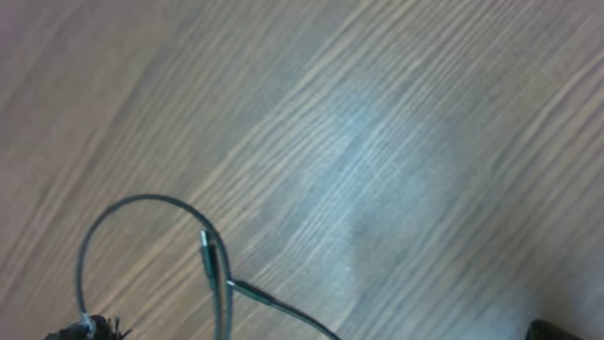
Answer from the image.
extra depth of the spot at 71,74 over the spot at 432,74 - 8.4 centimeters
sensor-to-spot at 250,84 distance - 36.6 centimeters
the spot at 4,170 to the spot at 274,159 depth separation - 6.7 centimeters
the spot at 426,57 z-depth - 33.1 centimeters
